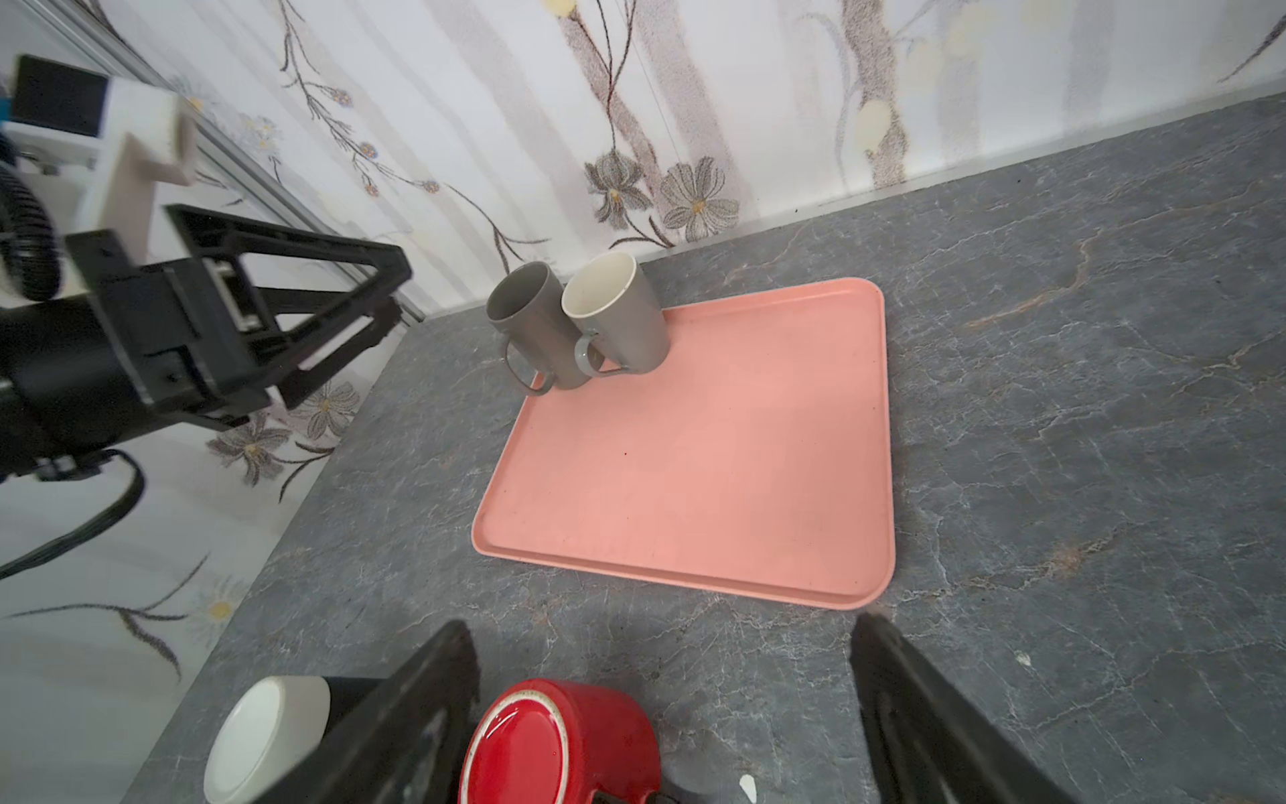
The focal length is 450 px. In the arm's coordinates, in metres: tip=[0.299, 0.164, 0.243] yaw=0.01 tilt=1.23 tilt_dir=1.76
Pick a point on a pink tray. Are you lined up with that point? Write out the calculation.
Pink tray: at (707, 473)
Spot straight below the gripper: (848, 747)
Error right in the image: about -0.064 m
Error up in the image: about 0.176 m
Image right, in the arm's axes = (cos(yaw), sin(yaw)) = (cos(0.01), sin(0.01)) = (1.000, 0.010)
Image up, in the arm's axes = (-sin(yaw), cos(yaw)) = (-0.010, 1.000)
Move = error right * image right + error up * image up = -0.064 * (1.000, 0.010) + 0.176 * (-0.010, 1.000) = (-0.066, 0.175) m
Goal = tip + move = (0.299, 0.164) + (-0.066, 0.175) = (0.233, 0.339) m
Distance to move = sqrt((-0.066)^2 + 0.175^2) = 0.187 m
Lined up (within 0.02 m)? 0.187 >= 0.02, so no
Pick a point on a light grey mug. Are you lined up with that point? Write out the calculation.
Light grey mug: at (609, 316)
Spot straight below the gripper: (848, 747)
Error right in the image: about -0.108 m
Error up in the image: about 0.284 m
Image right, in the arm's axes = (cos(yaw), sin(yaw)) = (cos(0.01), sin(0.01)) = (1.000, 0.010)
Image up, in the arm's axes = (-sin(yaw), cos(yaw)) = (-0.010, 1.000)
Move = error right * image right + error up * image up = -0.108 * (1.000, 0.010) + 0.284 * (-0.010, 1.000) = (-0.111, 0.283) m
Goal = tip + move = (0.299, 0.164) + (-0.111, 0.283) = (0.188, 0.447) m
Distance to move = sqrt((-0.111)^2 + 0.283^2) = 0.304 m
Lined up (within 0.02 m)? 0.304 >= 0.02, so no
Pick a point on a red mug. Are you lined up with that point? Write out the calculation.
Red mug: at (564, 741)
Spot straight below the gripper: (848, 747)
Error right in the image: about -0.127 m
Error up in the image: about 0.001 m
Image right, in the arm's axes = (cos(yaw), sin(yaw)) = (cos(0.01), sin(0.01)) = (1.000, 0.010)
Image up, in the arm's axes = (-sin(yaw), cos(yaw)) = (-0.010, 1.000)
Move = error right * image right + error up * image up = -0.127 * (1.000, 0.010) + 0.001 * (-0.010, 1.000) = (-0.127, 0.000) m
Goal = tip + move = (0.299, 0.164) + (-0.127, 0.000) = (0.172, 0.164) m
Distance to move = sqrt((-0.127)^2 + 0.000^2) = 0.127 m
Lined up (within 0.02 m)? 0.127 >= 0.02, so no
